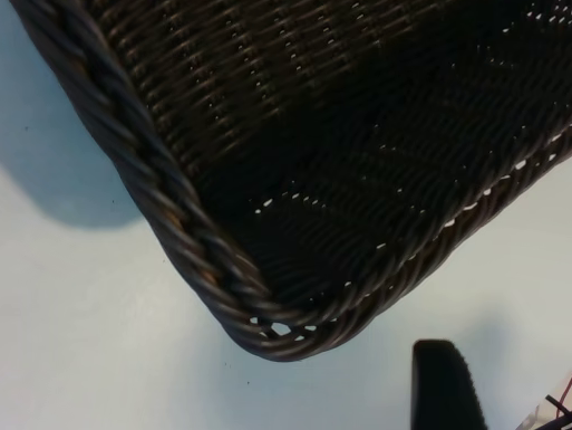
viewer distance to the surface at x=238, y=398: 21.1 cm.
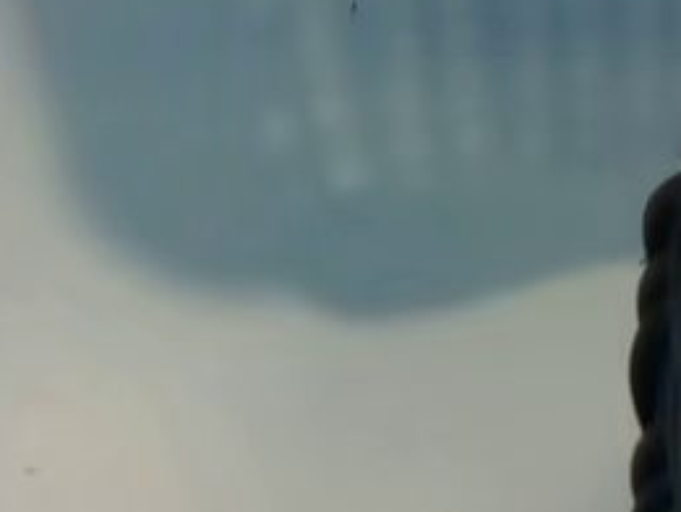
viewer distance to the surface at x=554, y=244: 20.6 cm.
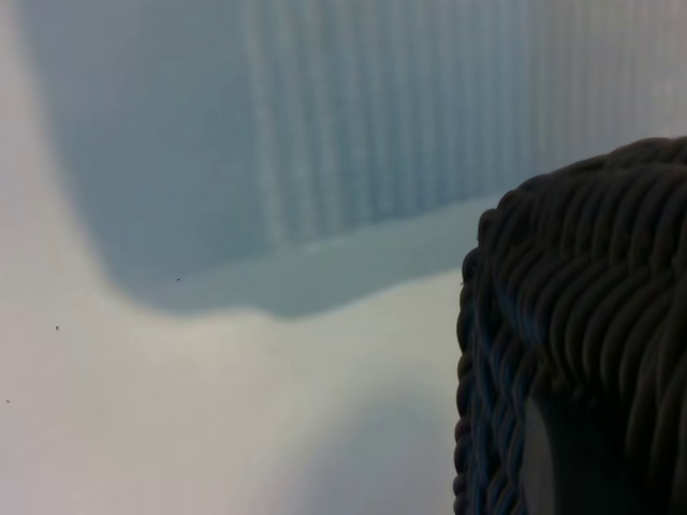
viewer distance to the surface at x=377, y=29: 12.3 cm.
